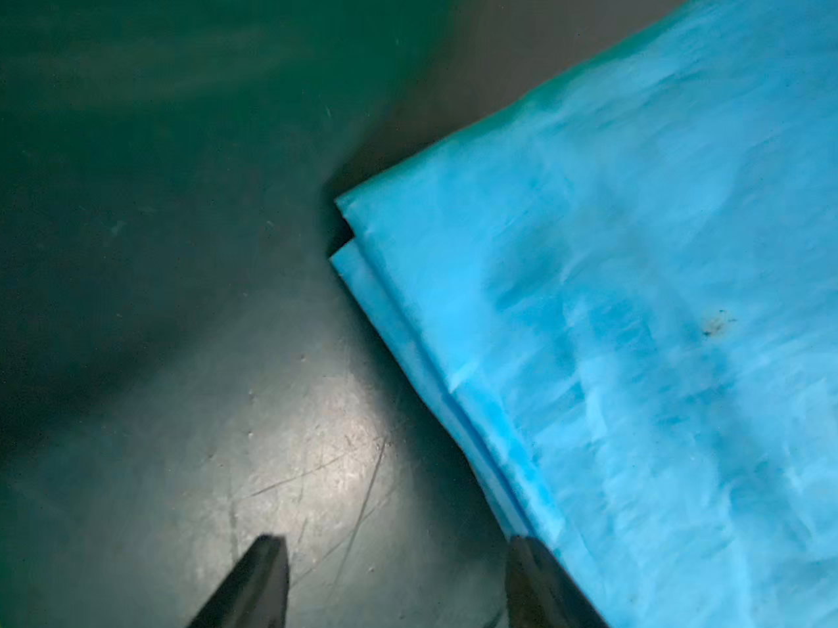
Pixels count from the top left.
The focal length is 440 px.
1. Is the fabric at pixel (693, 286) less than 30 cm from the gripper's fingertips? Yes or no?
yes
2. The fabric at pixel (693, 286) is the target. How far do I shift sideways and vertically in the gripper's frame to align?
10.2 cm right and 2.8 cm up
